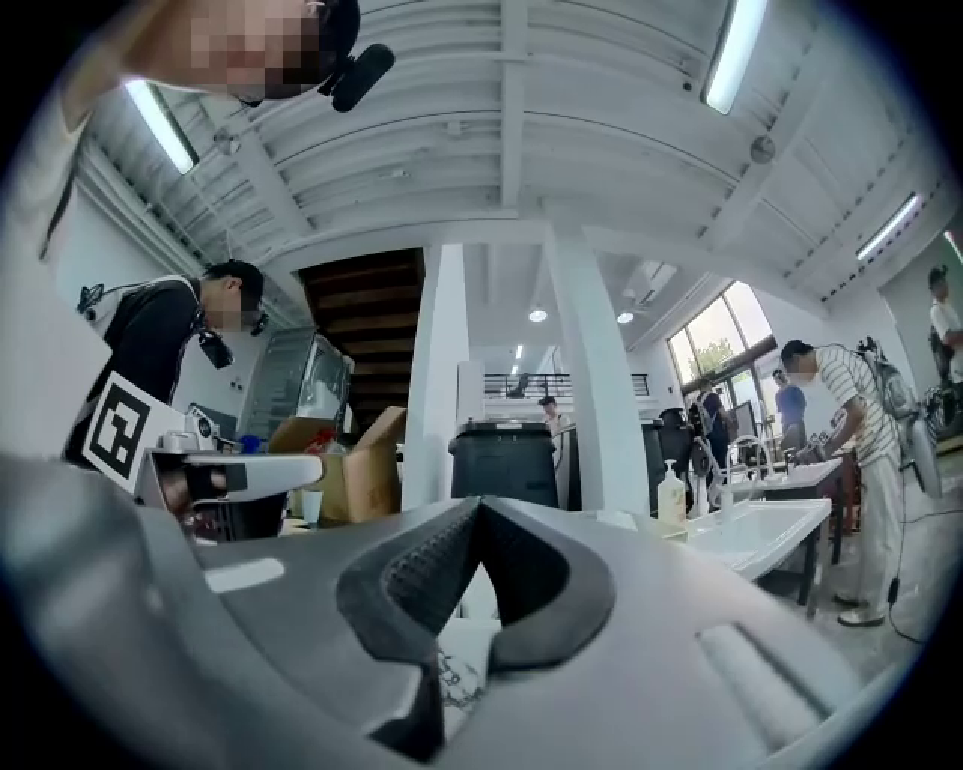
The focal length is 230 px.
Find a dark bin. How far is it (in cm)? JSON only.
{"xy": [504, 457], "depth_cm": 112.2}
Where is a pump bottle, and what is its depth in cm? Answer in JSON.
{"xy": [671, 498], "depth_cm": 64.0}
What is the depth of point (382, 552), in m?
0.057
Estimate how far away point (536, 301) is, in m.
6.072
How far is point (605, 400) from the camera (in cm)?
88.8
